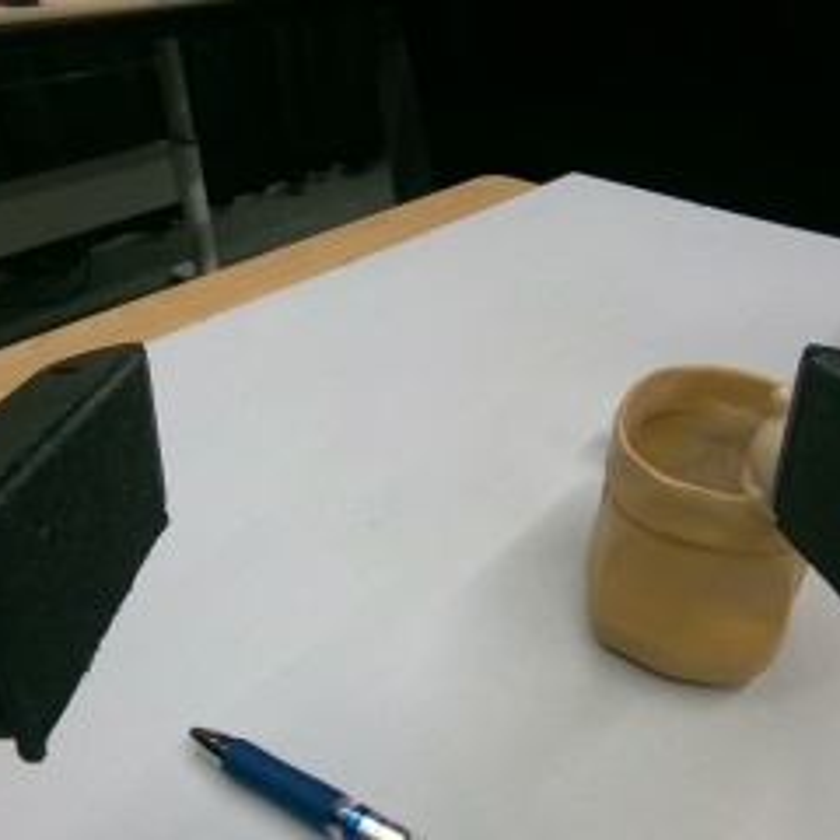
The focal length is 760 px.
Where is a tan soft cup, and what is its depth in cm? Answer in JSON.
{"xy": [698, 568], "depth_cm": 22.8}
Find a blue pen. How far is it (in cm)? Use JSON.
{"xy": [260, 771], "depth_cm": 22.2}
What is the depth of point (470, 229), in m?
0.588
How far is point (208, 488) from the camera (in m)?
0.344
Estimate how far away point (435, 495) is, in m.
0.338
